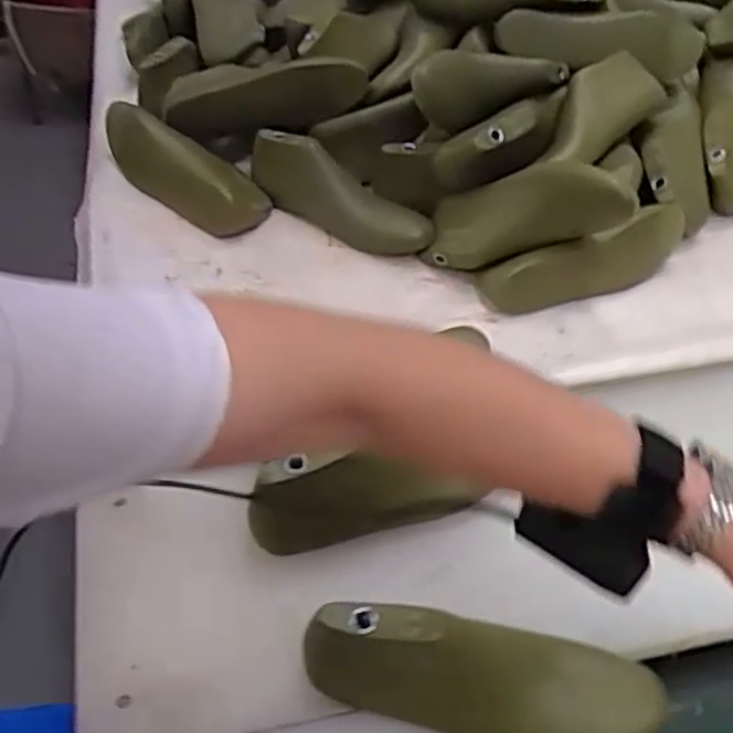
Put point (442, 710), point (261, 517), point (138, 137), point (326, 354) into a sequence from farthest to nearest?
point (138, 137) > point (261, 517) > point (442, 710) > point (326, 354)

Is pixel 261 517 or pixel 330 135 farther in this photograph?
pixel 330 135

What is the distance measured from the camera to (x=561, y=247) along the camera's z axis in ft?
2.549

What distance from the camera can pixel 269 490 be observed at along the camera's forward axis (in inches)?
21.54

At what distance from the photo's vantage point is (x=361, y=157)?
2.863ft

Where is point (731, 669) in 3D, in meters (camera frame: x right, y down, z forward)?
(0.271, 0.225, 0.581)

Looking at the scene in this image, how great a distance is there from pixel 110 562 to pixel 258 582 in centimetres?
11.8

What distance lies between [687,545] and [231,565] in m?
0.362

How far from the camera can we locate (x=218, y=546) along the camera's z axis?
2.013 ft

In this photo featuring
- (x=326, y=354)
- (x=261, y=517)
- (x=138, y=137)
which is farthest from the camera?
(x=138, y=137)

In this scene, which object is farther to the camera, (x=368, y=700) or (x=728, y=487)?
(x=368, y=700)

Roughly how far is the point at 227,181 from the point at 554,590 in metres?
0.551

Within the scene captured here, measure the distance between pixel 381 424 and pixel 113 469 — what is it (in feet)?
0.393

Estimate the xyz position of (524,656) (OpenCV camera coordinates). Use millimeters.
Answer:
(98, 180, 485)

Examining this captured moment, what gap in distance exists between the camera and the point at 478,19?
2.970 feet

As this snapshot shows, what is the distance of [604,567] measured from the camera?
0.402 meters

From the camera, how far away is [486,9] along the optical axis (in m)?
0.895

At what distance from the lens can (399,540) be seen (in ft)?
1.987

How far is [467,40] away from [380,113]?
0.135m

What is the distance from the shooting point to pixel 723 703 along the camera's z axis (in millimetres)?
574

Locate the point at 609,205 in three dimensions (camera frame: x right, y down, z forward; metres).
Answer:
(0.226, -0.149, 0.725)

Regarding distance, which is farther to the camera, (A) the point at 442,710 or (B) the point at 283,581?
(B) the point at 283,581

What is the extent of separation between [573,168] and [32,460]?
59.4cm
